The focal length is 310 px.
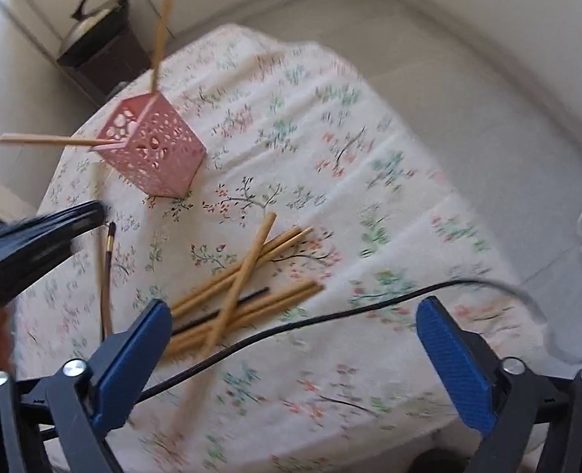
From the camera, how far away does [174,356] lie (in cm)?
24.9

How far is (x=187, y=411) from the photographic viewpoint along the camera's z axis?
22.2cm

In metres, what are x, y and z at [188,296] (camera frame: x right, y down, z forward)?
(-0.091, 0.054, 0.265)

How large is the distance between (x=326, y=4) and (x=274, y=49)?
2.705 ft

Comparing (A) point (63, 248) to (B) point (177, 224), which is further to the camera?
(B) point (177, 224)

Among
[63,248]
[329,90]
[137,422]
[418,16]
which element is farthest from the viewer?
[418,16]

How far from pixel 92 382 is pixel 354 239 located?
21.0cm

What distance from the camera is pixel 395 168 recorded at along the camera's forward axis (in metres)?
0.254

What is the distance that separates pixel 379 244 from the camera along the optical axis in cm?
23.4

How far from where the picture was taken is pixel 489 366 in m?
0.070

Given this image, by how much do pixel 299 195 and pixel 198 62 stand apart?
0.347m

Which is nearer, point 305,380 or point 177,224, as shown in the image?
point 305,380

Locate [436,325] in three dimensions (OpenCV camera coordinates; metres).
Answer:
(0.050, 0.031, 0.096)

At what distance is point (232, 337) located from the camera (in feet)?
0.792

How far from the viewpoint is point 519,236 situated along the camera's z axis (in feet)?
1.391

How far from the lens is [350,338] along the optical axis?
211mm

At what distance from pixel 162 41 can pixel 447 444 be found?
607 millimetres

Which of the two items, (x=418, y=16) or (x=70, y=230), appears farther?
(x=418, y=16)

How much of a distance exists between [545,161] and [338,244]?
526 millimetres

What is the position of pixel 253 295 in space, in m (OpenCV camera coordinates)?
(-0.031, 0.048, 0.250)

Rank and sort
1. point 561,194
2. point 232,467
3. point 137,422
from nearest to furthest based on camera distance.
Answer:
point 232,467
point 137,422
point 561,194

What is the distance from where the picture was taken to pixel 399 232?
0.761 feet

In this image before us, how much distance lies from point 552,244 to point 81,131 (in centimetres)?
92.1
